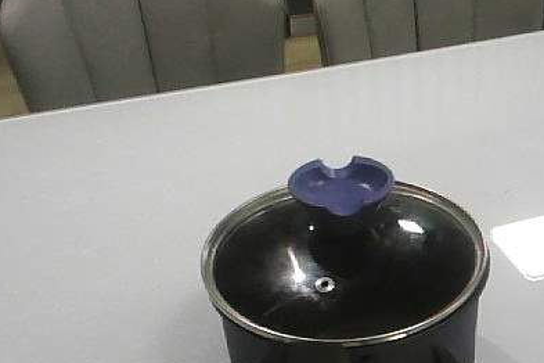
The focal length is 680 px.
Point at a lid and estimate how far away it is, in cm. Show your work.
Position in the image: (296, 270)
Opposite edges: (204, 250), (485, 250)
Size in pixels = 485 - 204 = 281 px
Physical size ≈ 17.1 cm
Depth = focal length × physical size / size in pixels = 680 × 17.1 / 281 = 41.4 cm
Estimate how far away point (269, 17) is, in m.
1.207
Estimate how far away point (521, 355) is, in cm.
45.1
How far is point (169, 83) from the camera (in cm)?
129.6
